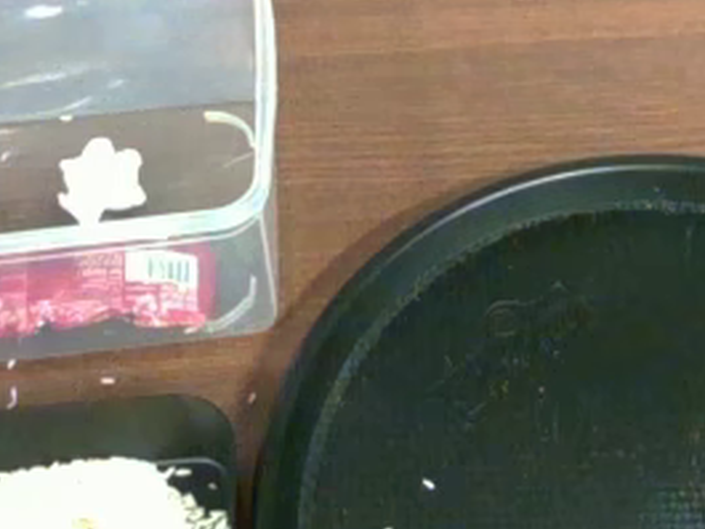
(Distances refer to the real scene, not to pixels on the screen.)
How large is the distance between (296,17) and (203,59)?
0.292ft

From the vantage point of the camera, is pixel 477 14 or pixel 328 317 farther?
pixel 477 14

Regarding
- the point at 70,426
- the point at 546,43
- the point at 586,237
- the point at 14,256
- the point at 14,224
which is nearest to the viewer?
the point at 14,256

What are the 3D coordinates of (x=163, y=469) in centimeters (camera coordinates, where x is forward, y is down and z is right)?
(36.8, 8.7, -8.0)

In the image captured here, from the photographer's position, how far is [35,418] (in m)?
0.370

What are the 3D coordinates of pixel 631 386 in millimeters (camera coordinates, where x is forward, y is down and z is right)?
(372, 54, 124)

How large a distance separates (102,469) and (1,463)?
1.72 inches

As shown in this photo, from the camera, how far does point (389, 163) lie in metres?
0.470

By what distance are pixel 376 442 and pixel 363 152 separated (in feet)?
0.572

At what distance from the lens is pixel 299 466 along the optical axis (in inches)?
14.08

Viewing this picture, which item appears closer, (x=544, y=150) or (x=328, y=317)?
(x=328, y=317)

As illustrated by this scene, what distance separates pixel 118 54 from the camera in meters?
0.483

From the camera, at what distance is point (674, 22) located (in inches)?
20.50

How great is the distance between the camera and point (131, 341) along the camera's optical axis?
0.405 m

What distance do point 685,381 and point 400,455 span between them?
13.1 cm

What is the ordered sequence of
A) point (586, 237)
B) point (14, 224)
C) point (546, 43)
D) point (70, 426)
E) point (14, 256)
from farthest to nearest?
point (546, 43)
point (14, 224)
point (586, 237)
point (70, 426)
point (14, 256)

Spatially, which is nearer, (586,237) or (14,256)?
(14,256)

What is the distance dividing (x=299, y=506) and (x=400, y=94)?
0.251m

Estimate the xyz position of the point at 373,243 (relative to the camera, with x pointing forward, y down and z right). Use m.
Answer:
(0.438, -0.010, 0.011)

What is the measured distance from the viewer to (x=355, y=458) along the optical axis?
362mm

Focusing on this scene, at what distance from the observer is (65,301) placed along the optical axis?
0.370 metres

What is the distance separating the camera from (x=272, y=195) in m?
0.345

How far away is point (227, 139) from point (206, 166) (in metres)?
0.021
